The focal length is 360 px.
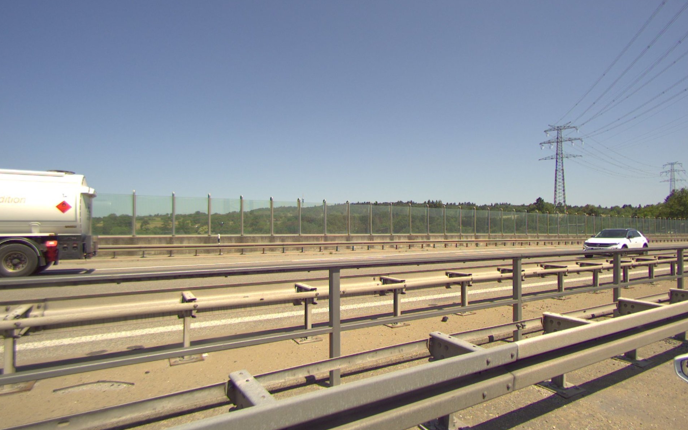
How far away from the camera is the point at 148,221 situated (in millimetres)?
20386

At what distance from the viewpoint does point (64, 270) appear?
12.7 meters

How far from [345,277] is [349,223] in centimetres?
1642

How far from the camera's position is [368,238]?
26.3m

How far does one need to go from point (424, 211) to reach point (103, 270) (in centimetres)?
2419

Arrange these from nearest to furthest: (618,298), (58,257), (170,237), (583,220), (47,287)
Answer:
(618,298) → (47,287) → (58,257) → (170,237) → (583,220)

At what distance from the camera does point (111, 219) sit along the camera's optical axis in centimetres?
1228

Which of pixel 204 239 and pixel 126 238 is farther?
pixel 204 239

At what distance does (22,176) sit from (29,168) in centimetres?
57

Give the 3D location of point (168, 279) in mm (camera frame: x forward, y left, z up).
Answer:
(10151, 4985, -1775)

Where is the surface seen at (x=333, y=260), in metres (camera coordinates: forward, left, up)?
(16.26, 0.46, -2.02)

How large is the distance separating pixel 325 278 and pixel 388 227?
19437 millimetres

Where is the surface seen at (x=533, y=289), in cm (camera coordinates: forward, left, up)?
(758, -406, -153)

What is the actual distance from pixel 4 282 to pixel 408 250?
66.6 feet

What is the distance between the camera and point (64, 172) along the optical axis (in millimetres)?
12072

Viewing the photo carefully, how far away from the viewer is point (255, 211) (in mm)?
55650

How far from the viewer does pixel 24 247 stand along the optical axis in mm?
10985

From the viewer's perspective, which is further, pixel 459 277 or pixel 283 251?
pixel 283 251

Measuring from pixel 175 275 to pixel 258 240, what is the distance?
10882mm

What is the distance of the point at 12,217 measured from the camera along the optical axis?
1118cm

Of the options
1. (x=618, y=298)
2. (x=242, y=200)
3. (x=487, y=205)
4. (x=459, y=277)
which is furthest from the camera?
(x=487, y=205)

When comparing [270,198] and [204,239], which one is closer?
[204,239]

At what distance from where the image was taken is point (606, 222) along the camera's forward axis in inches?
1852
